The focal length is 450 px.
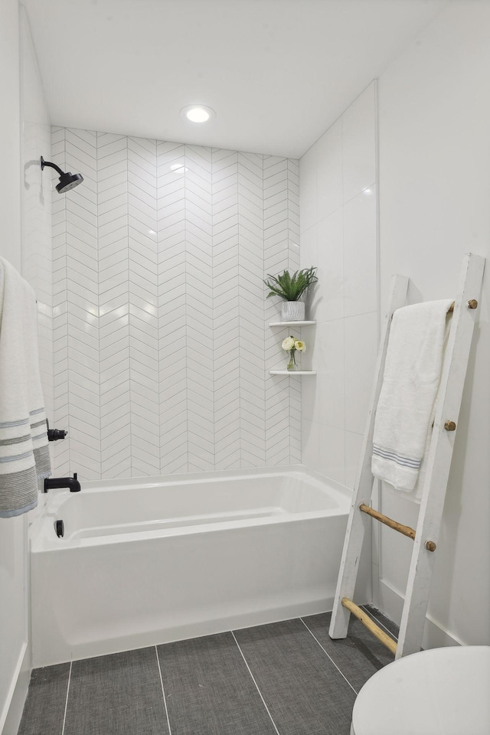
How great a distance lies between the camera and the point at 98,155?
8.82 feet

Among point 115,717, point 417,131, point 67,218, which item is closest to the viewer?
point 115,717

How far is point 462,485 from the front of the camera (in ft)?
5.51

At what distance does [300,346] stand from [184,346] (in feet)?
2.39

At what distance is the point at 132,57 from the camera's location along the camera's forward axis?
79.3 inches

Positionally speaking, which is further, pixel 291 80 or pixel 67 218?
pixel 67 218

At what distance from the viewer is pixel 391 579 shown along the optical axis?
2.12 metres

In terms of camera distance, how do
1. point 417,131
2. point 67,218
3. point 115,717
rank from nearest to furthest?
point 115,717
point 417,131
point 67,218

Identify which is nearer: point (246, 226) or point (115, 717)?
point (115, 717)

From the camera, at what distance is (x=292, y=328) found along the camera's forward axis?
307 cm

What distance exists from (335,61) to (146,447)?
2.25 metres

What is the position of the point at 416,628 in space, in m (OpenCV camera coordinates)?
(0.59, 0.90, 1.56)

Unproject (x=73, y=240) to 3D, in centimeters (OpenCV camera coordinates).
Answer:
(-100, -74, 264)

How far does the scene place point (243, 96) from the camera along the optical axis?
2.31 metres

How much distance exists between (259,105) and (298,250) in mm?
961

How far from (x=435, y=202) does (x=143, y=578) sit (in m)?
1.97

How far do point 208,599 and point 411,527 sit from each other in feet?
3.12

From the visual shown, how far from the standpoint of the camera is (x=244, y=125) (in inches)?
103

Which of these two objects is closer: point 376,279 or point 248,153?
point 376,279

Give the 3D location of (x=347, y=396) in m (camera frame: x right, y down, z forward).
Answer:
(0.56, 0.16, 2.47)

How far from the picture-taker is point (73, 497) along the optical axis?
2504mm

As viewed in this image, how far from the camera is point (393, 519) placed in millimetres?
2084

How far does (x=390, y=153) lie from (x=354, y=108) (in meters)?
0.47
